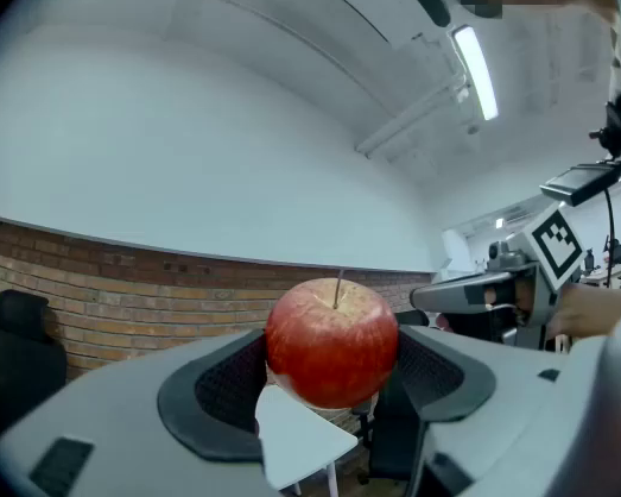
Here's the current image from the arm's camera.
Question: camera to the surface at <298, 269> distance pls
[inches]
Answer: About 45.4 inches.

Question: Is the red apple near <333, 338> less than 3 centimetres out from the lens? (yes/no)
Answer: No.

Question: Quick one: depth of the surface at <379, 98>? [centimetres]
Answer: About 154.5 centimetres.

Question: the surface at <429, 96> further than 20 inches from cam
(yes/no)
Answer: Yes.

